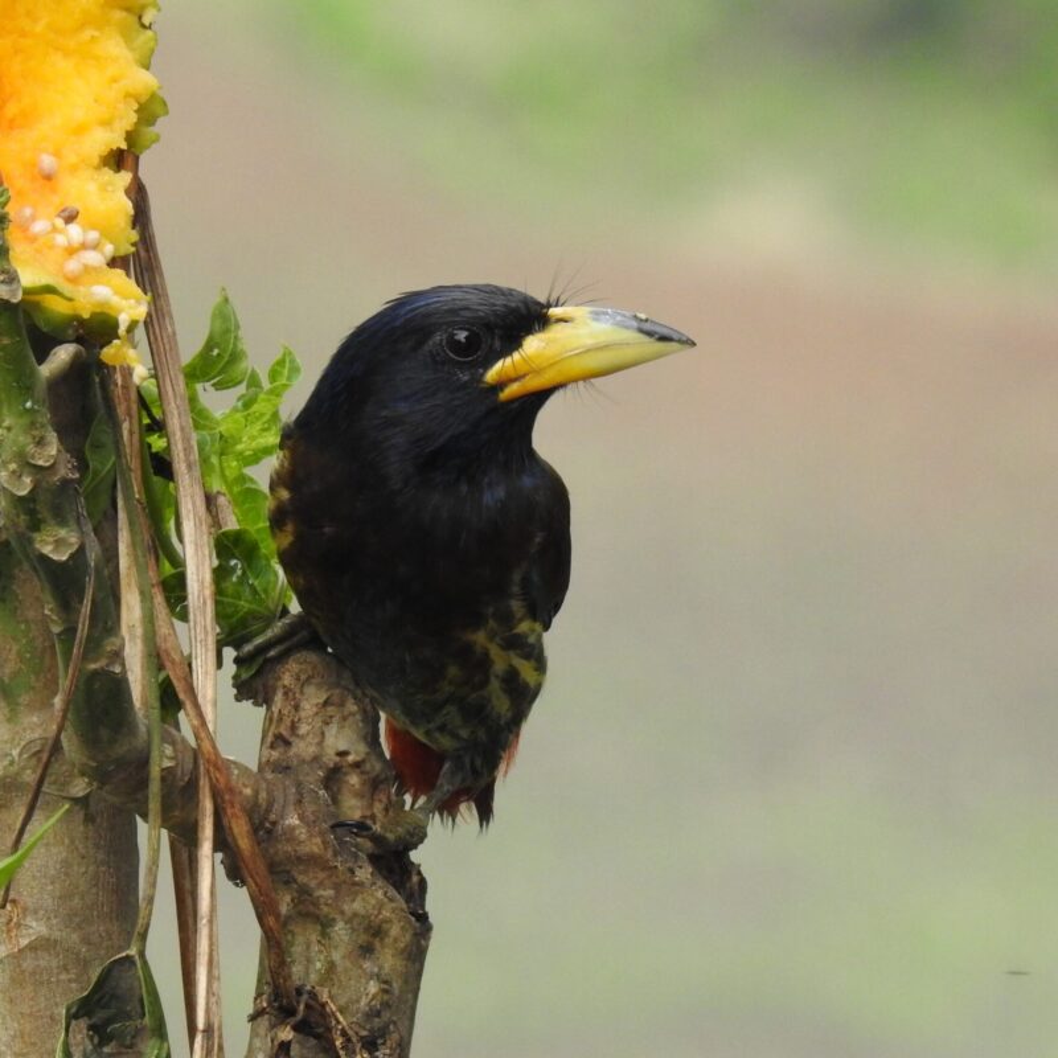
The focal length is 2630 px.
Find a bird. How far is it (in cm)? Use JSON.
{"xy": [443, 519], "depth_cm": 50.0}
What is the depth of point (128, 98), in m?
0.405
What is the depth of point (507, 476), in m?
0.509
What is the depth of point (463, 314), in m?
0.492
